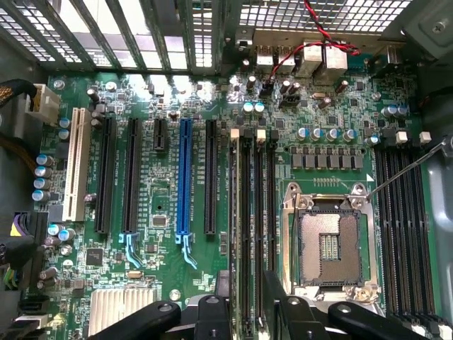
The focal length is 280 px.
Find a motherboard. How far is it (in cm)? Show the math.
Pixel: (180, 180)
Endpoints: (35, 207), (428, 202)
Span in pixels = √((428 − 35)² + (207 − 202)²) = 393 px
Physical span ≈ 31.8 cm
Distance = focal length × physical span ÷ span in pixels = 280 × 31.8 ÷ 393 = 22.7 cm
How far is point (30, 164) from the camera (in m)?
0.21
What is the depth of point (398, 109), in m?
0.24
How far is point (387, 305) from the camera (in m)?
0.22
